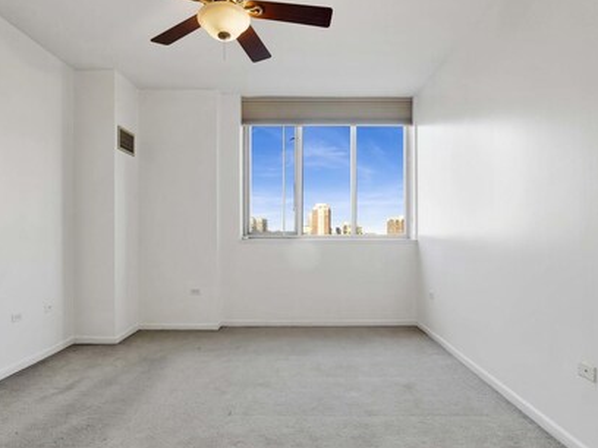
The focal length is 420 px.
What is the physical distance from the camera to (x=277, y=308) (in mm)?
4971

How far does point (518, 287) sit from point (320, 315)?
106 inches

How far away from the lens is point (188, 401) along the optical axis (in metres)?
2.70

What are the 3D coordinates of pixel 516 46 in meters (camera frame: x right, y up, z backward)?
(1.37, 1.12, -2.67)

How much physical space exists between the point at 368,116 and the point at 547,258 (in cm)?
317

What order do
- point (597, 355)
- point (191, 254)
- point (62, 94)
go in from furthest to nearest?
point (191, 254) > point (62, 94) > point (597, 355)

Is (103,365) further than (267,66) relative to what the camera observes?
No

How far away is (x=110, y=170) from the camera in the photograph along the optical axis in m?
4.26

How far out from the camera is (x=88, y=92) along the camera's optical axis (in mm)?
4268

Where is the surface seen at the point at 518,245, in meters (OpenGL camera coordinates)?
(1.38, -0.14, -2.64)

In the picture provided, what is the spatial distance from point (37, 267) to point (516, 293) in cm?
377

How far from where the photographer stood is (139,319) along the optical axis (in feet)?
15.6

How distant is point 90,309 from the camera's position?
4215mm

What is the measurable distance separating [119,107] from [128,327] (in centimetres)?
231

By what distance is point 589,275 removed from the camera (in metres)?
1.96

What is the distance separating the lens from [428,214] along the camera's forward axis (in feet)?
15.0

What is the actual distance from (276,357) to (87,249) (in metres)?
2.21

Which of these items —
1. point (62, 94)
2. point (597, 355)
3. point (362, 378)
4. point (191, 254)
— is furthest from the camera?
point (191, 254)

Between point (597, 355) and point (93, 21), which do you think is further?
point (93, 21)

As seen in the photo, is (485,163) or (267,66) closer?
(485,163)

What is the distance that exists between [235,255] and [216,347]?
1.26 metres

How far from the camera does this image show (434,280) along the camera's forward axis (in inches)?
172

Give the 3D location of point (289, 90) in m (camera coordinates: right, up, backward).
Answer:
(-0.11, 1.51, -4.81)
